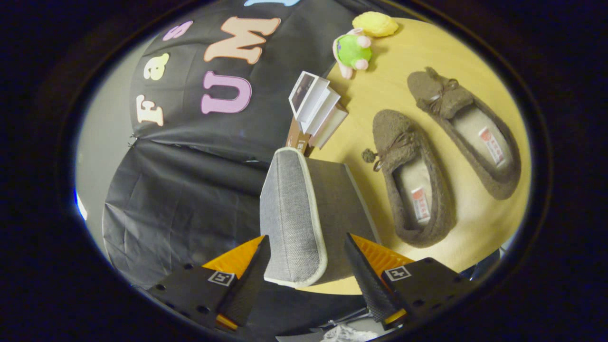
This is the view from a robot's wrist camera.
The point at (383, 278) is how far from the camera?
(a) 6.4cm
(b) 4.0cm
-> a
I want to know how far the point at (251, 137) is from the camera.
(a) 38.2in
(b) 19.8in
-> a
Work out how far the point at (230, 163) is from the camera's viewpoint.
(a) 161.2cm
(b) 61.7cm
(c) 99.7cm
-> c
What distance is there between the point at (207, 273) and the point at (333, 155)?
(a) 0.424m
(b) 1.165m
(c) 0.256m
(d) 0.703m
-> a
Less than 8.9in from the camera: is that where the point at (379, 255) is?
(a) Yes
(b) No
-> a
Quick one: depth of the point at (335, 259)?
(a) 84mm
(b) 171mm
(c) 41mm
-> b
